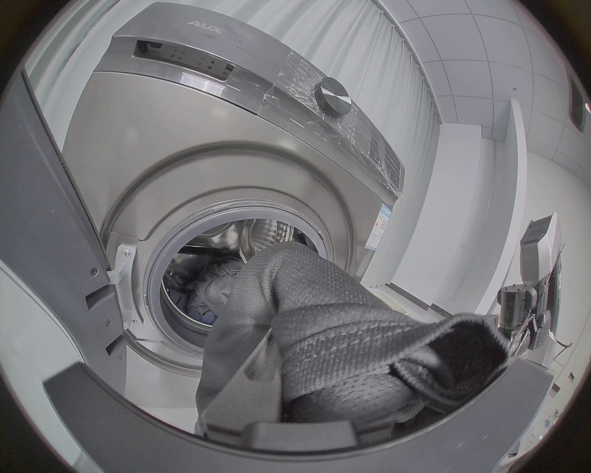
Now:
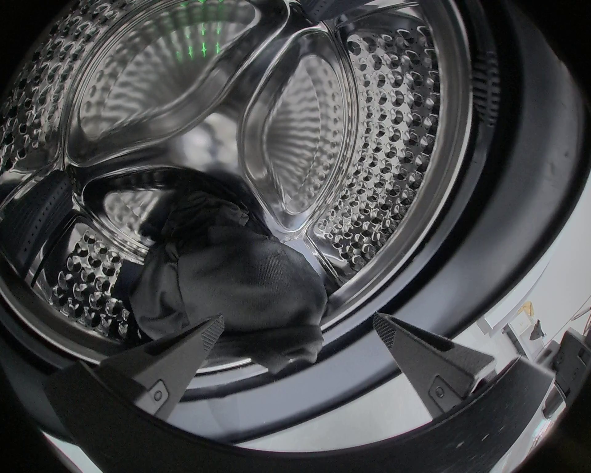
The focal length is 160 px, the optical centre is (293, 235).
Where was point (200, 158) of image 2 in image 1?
[220, 244]
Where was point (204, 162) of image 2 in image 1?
[221, 245]
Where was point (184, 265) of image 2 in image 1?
[218, 287]
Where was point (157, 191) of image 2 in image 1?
[196, 256]
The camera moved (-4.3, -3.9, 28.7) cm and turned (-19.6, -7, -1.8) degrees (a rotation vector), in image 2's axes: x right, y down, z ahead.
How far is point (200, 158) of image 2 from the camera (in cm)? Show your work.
In image 1: (220, 244)
Lens distortion: too large to triangulate
Depth ≈ 18.4 cm
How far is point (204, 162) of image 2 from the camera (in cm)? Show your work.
In image 1: (221, 245)
Lens distortion: too large to triangulate
Depth ≈ 18.9 cm
